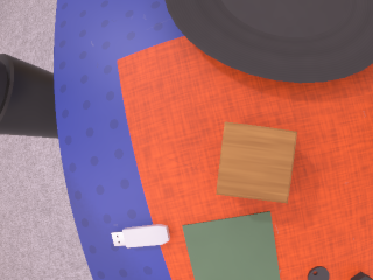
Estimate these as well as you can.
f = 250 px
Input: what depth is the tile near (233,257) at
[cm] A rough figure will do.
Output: About 18 cm
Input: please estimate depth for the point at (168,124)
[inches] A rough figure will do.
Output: About 8 in
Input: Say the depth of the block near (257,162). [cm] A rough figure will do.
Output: About 14 cm
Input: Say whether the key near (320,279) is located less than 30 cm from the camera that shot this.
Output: Yes
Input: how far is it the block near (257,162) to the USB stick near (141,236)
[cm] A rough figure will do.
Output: About 11 cm
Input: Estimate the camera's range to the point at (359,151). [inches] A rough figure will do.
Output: About 7 in
